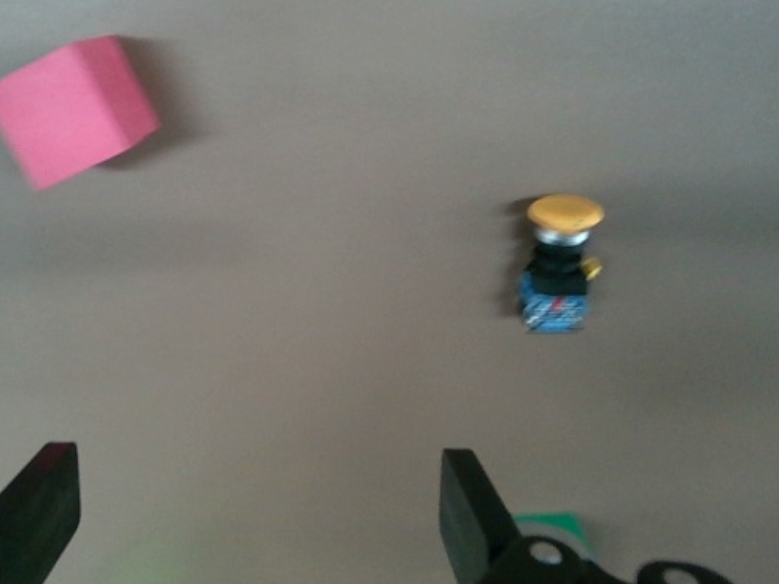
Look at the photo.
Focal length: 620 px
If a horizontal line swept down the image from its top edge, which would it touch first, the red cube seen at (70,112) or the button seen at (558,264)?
the red cube

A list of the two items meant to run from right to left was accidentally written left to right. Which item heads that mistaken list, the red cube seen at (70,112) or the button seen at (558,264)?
the red cube

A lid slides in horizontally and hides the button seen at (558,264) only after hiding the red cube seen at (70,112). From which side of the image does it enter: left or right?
left

